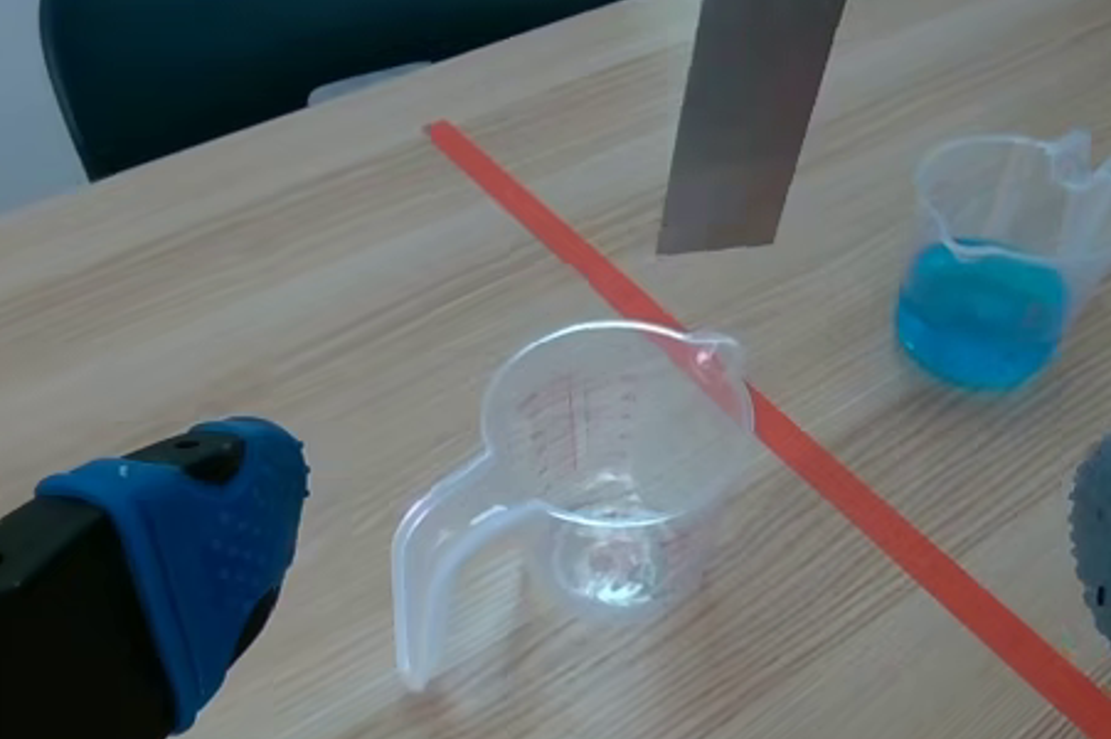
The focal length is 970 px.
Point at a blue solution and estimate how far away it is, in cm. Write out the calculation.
Pixel: (979, 323)
Edges: (897, 308), (1062, 330)
Size in pixels = sqrt((1062 - 897)^2 + (330 - 308)^2) = 166 px
Real size ≈ 7.3 cm
Depth = focal length * real size / size in pixels = 970 * 7.3 / 166 = 42.7 cm
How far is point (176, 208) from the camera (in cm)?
53.8
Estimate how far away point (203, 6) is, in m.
0.63
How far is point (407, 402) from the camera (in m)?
0.45
